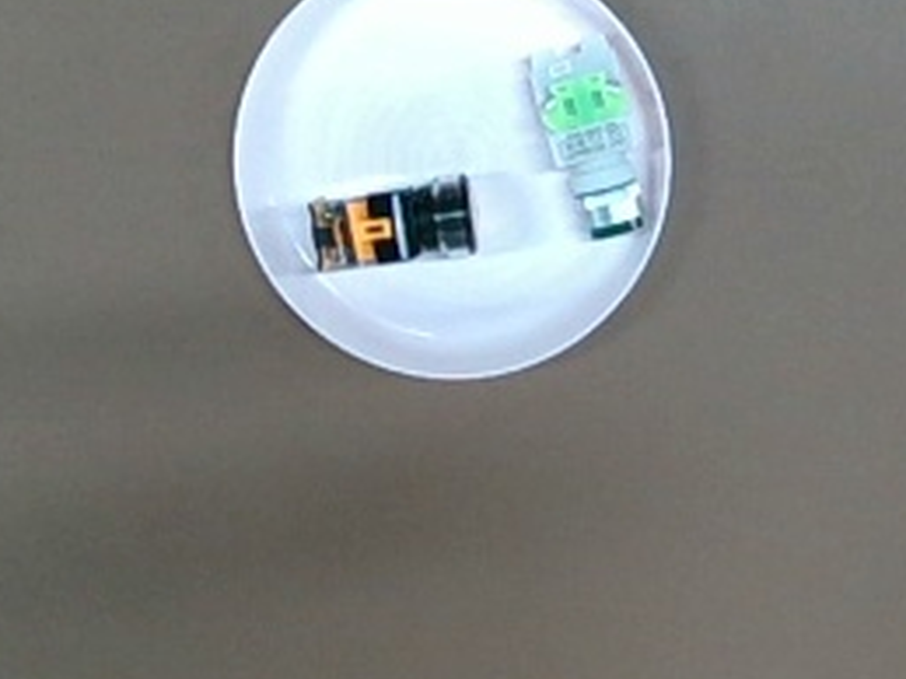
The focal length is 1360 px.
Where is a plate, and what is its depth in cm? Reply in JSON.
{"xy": [459, 57], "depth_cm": 58.0}
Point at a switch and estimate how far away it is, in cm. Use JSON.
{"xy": [390, 232], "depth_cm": 58.5}
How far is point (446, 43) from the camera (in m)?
0.579
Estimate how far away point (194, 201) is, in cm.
59.0
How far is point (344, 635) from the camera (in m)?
0.612
